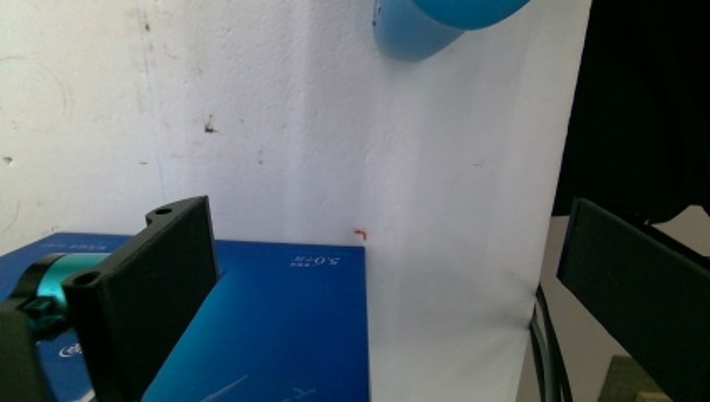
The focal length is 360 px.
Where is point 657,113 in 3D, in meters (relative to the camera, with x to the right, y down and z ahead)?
(0.265, -0.077, 0.316)

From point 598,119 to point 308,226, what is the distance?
0.273 metres

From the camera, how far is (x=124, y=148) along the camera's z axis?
0.267 m

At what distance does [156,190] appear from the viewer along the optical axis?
0.906 feet

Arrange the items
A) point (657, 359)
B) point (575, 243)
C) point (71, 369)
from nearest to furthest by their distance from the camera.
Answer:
point (657, 359) → point (575, 243) → point (71, 369)

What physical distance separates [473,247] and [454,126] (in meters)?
0.096

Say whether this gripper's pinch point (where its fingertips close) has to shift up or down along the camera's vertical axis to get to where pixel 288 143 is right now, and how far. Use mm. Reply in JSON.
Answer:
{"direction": "up", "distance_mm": 50}

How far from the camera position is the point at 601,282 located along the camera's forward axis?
8.3 cm

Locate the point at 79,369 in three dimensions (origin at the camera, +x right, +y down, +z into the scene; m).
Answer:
(-0.114, 0.070, 0.149)

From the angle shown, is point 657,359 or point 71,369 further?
point 71,369

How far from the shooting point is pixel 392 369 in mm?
320

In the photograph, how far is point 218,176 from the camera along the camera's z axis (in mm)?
272

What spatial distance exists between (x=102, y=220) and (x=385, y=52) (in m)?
0.251

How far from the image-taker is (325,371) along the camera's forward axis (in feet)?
0.517

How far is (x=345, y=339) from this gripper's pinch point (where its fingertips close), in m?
0.090

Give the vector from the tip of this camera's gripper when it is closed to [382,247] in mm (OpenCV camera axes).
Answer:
(12, 29, 173)

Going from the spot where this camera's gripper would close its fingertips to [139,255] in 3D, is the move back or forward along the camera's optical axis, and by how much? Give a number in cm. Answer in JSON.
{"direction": "back", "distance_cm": 4.6}

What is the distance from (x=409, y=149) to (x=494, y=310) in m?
0.155

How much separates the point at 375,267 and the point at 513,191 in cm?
12.0

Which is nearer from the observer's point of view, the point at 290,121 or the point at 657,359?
the point at 657,359

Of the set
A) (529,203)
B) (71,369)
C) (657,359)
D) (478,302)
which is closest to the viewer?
(657,359)

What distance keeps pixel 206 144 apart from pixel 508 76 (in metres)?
0.220

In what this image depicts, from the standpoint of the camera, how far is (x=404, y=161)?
0.268m

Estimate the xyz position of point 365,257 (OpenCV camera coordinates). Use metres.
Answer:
(0.008, 0.044, 0.289)

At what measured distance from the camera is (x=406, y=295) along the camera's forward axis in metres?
0.299

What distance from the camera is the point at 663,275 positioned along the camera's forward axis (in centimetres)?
6.7

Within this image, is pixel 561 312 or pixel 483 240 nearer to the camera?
pixel 483 240
